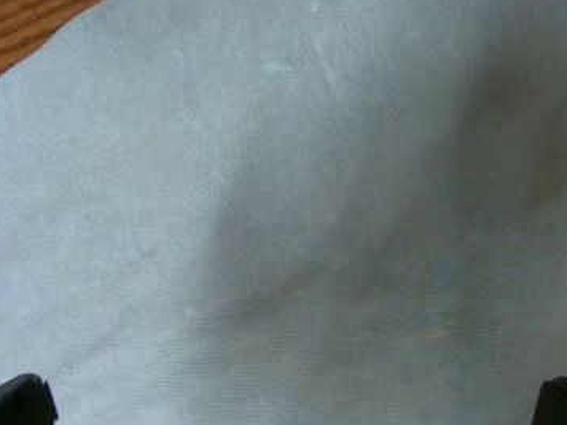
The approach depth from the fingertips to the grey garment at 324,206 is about 6 centimetres.
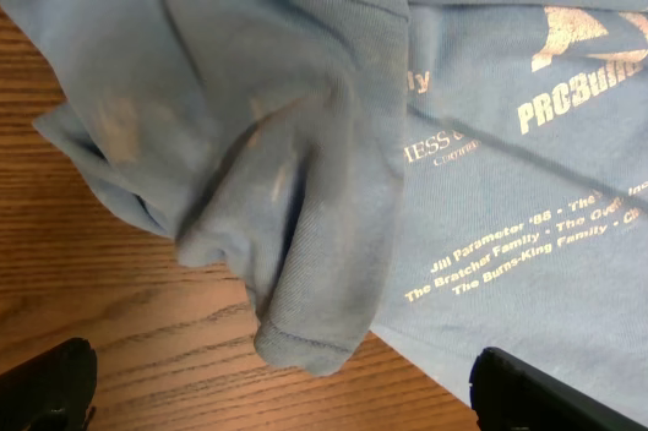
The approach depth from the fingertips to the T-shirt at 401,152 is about 7 centimetres.
